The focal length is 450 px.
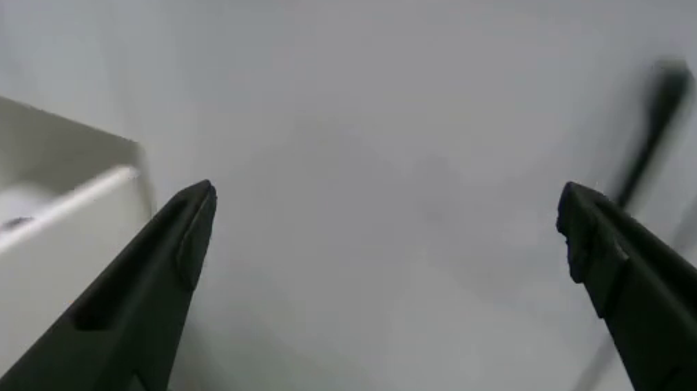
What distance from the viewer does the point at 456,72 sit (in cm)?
23.3

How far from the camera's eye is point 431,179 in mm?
274

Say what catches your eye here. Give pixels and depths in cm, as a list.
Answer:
- white cabinet door [375, 123]: 26.8 cm

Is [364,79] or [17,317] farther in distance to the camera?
[17,317]

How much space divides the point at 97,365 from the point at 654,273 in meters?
0.10

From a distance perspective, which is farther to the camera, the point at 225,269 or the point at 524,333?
the point at 225,269

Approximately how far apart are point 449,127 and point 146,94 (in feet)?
0.74

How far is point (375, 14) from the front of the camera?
233mm

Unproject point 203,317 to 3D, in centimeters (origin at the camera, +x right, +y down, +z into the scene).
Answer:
(-15.9, 13.3, 48.7)

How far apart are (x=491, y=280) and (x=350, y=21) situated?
0.19 meters

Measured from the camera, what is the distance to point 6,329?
0.35 m

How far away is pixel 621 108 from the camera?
0.21 meters

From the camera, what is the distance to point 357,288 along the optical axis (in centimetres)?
35.5

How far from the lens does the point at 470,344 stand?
0.34 m

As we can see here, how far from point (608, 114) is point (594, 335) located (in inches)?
6.19

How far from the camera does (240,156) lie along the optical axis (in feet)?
1.08

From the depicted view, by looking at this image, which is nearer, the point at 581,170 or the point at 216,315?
the point at 581,170

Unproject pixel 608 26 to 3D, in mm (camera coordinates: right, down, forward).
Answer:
(114, -74, 195)
